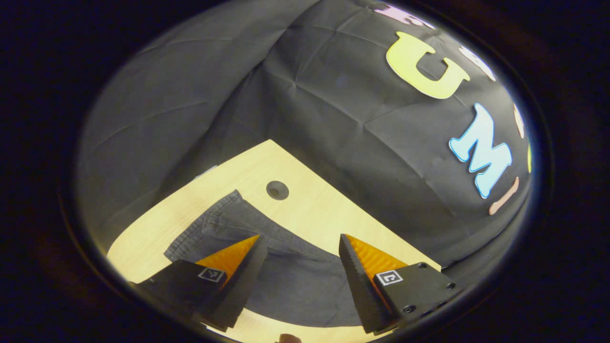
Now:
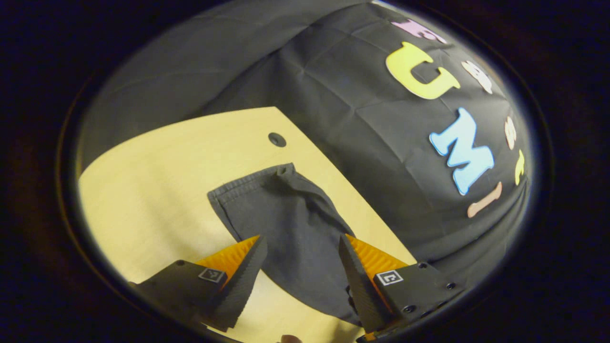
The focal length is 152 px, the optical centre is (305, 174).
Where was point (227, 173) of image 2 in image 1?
hidden
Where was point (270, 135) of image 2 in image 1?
[271, 185]
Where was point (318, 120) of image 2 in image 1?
[323, 141]
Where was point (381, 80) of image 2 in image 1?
[386, 82]
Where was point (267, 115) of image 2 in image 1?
[263, 155]
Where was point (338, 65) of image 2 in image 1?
[331, 71]
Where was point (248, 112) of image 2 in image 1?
[240, 159]
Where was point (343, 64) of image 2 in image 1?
[337, 69]
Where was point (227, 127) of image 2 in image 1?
[220, 191]
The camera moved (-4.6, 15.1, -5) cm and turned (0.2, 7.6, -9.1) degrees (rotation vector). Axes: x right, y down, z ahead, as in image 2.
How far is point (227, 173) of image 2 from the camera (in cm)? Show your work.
Match in image 1: hidden, so can't triangulate
Depth ≈ 27.9 cm
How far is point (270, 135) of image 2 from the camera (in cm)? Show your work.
Match in image 1: (271, 185)
Lens distortion: too large to triangulate
Depth ≈ 44.2 cm
